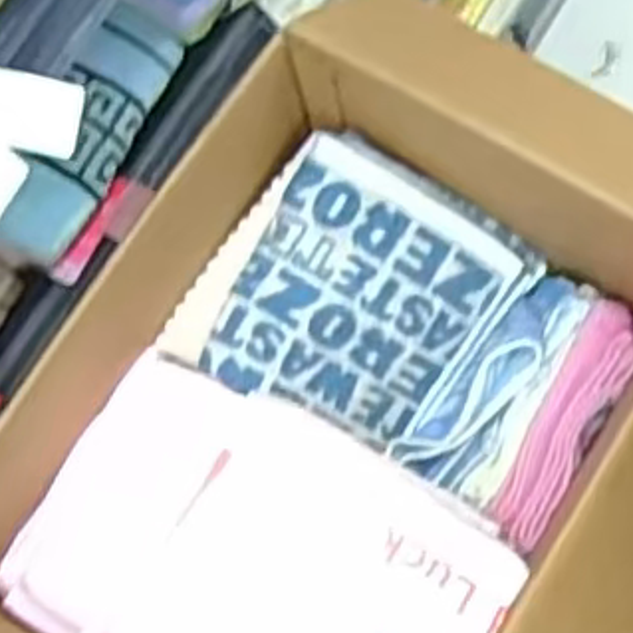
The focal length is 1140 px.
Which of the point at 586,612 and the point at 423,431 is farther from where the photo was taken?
the point at 423,431

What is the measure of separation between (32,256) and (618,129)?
400 mm

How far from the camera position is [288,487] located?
666mm

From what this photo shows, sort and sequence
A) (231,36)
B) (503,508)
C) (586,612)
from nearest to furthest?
(586,612) → (503,508) → (231,36)

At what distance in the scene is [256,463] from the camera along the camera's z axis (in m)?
0.674

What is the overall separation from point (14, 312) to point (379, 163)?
270 mm

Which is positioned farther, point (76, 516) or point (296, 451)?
point (76, 516)

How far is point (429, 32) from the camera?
77.9 cm

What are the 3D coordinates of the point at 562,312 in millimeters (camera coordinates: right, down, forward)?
(166, -3, 761)

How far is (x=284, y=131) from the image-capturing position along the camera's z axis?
82.7 cm

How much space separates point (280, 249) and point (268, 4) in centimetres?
19.1

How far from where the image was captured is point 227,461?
2.218 feet

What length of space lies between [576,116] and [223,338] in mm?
280

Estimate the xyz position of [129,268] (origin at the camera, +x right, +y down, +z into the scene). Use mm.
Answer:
(-127, -33, 797)

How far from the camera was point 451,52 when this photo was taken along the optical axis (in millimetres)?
761

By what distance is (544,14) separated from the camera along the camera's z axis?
1439 millimetres

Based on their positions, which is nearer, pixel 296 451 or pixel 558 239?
pixel 296 451

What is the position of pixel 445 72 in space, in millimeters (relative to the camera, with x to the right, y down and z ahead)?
(82, -155, 720)

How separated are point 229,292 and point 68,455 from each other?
154 millimetres

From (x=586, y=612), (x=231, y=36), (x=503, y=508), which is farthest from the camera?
(x=231, y=36)

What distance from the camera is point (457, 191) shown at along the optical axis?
794 mm

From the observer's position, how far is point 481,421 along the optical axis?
0.758m

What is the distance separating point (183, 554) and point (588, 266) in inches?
13.31
